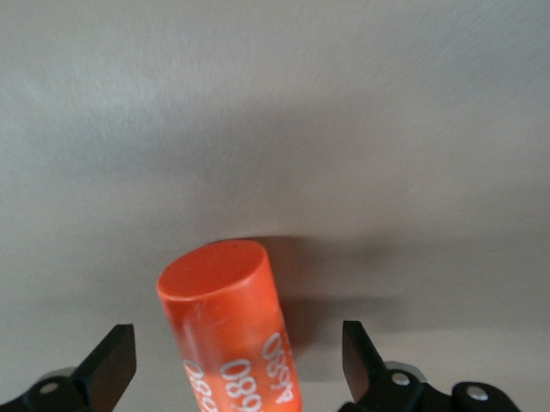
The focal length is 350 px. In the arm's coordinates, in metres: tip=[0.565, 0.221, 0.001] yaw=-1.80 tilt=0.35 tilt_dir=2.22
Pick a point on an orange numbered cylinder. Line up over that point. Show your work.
Orange numbered cylinder: at (228, 331)
Where the gripper would land: (240, 330)
Error right in the picture ≈ 0.005 m (as if seen from straight overhead; perspective puts the point's pixel left of the landing spot)
Error up in the picture ≈ 0.025 m
Picture right, in the arm's axes = (cos(yaw), sin(yaw)) = (cos(-1.80), sin(-1.80)) = (-0.227, -0.974)
Picture up, in the arm's axes = (-sin(yaw), cos(yaw)) = (0.974, -0.227)
Move = error right · picture right + error up · picture up = 0.005 · (-0.227, -0.974) + 0.025 · (0.974, -0.227) = (0.023, -0.011) m
Goal = tip + move = (0.565, 0.221) + (0.023, -0.011) = (0.588, 0.210) m
Length of the move = √(0.023² + (-0.011)²) = 0.025 m
Already lined up (within 0.02 m)? 0.025 ≥ 0.02, so no
